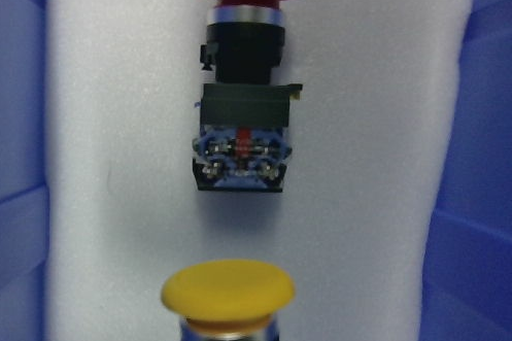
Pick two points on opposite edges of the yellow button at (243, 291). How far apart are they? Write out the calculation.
Actual size ≈ 4.1 cm
Endpoints: (162, 291), (294, 291)
Size in pixels = 294 - 162 = 132 px
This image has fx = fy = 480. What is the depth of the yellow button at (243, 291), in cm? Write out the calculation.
Distance from the camera = focal length · actual size / size in pixels = 480 · 4.1 / 132 = 14.9 cm
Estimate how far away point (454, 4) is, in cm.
19.9
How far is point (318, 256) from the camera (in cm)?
21.8
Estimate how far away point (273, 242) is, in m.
0.217
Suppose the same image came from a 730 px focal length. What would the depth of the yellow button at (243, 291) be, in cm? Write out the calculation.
Distance from the camera = focal length · actual size / size in pixels = 730 · 4.1 / 132 = 22.7 cm
